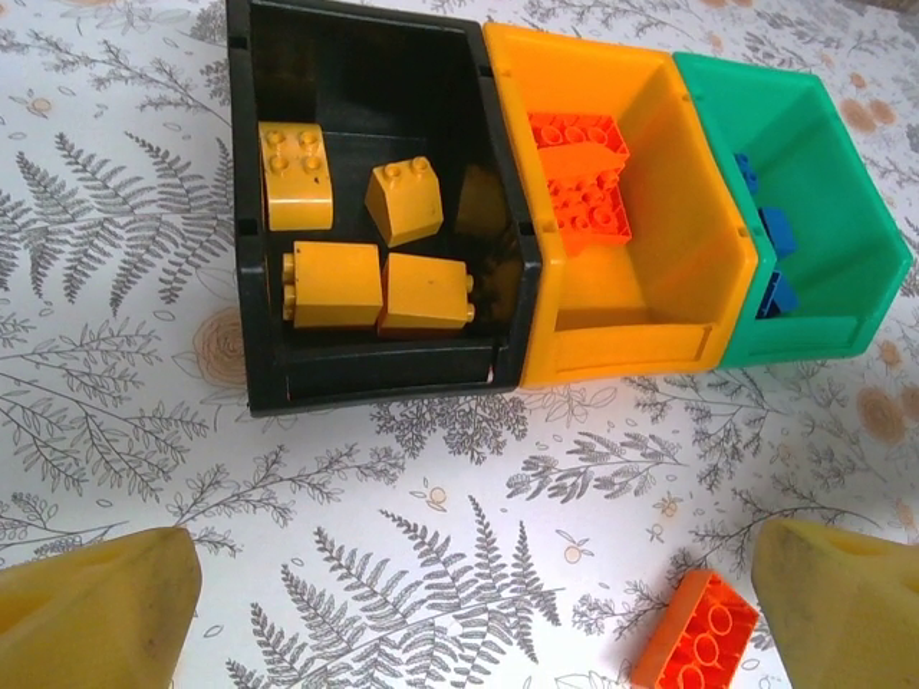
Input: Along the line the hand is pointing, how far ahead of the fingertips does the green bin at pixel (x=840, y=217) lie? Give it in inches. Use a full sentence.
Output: The along-axis distance from the fingertips to the green bin at pixel (x=840, y=217) works out to 11.0 inches.
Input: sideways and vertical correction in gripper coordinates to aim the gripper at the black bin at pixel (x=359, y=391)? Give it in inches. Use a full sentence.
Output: The alignment correction needed for the black bin at pixel (x=359, y=391) in the end effector's frame is 1.8 inches left and 2.0 inches down.
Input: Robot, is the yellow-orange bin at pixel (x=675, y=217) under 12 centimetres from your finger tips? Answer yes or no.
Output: No
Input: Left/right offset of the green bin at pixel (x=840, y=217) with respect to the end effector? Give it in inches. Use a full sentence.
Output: Seen from the wrist camera, the green bin at pixel (x=840, y=217) is offset from the fingertips by 9.2 inches right.
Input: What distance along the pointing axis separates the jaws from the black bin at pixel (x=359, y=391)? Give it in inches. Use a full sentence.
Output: For the fingertips to be even with the black bin at pixel (x=359, y=391), the arm must advance 5.4 inches.
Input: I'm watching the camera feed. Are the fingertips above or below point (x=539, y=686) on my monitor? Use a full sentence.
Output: In the photo, the fingertips are above point (x=539, y=686).
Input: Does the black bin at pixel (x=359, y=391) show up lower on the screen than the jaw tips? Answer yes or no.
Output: No.
